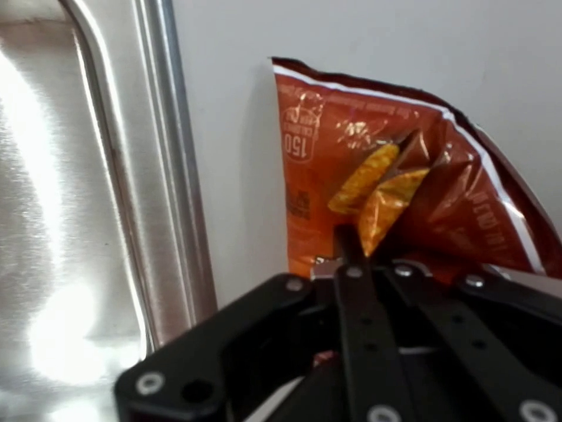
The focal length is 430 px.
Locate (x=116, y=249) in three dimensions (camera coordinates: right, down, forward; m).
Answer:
(-0.121, 0.028, 0.317)

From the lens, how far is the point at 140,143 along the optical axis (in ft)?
0.612

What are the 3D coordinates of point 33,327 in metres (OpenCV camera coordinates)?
(-0.195, 0.092, 0.339)

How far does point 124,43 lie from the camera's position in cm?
17.0

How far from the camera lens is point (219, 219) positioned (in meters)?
0.221

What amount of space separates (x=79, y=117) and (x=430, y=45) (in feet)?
0.705

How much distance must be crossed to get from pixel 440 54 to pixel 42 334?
13.53 inches

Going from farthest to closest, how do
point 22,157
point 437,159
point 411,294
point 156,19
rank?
point 22,157
point 156,19
point 437,159
point 411,294

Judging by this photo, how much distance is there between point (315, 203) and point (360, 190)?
0.020 metres

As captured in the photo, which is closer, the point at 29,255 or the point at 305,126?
the point at 305,126

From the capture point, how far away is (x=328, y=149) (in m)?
0.157

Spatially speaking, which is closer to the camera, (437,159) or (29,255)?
(437,159)

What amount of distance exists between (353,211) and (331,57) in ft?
0.264

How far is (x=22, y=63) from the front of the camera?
0.870ft

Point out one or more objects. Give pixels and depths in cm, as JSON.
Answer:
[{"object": "packet", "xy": [314, 147], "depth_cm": 15.8}]

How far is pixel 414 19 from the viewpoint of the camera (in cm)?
19.7

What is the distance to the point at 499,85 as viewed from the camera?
211 millimetres

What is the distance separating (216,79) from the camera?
196 mm
